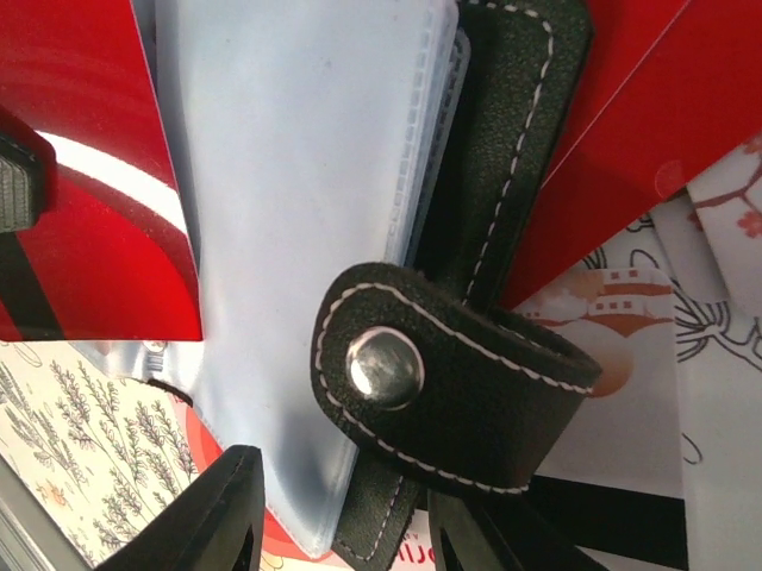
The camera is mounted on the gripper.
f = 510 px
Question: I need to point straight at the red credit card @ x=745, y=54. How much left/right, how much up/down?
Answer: right 4.2cm, then up 7.1cm

